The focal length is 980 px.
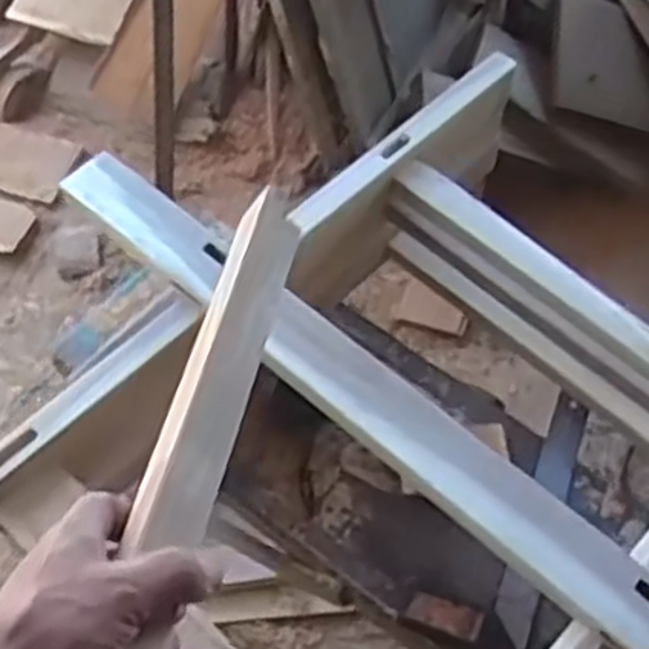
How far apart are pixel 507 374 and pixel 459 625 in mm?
778

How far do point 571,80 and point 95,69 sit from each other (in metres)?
0.936

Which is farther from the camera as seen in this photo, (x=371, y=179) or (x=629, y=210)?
(x=629, y=210)

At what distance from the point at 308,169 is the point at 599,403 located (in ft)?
3.233

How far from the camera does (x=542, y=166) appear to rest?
175.9 centimetres

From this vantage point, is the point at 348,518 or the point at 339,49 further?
the point at 339,49

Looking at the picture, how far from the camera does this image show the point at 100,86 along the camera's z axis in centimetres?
196.5

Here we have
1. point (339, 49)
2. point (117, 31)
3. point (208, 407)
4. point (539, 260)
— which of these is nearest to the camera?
point (208, 407)

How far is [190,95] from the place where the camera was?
1.924 meters

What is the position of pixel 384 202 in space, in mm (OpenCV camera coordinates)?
(67, -136, 1085)

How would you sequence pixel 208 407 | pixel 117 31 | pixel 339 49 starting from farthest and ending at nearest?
pixel 117 31, pixel 339 49, pixel 208 407

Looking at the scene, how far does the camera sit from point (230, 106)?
1.923m

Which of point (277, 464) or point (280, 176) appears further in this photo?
point (280, 176)

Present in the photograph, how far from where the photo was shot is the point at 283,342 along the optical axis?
2.872 feet

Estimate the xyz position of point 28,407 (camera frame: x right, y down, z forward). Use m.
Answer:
(-0.509, 0.143, 1.709)

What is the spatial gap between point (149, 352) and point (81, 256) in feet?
3.288

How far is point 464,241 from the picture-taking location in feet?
3.454

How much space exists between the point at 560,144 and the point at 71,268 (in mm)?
936

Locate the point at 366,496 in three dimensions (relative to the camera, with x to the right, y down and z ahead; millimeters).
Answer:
(45, 185, 1049)

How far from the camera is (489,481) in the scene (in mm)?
813

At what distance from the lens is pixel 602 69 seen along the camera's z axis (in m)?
1.838

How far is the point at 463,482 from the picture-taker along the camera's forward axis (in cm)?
81.5

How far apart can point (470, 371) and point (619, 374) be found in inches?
28.32
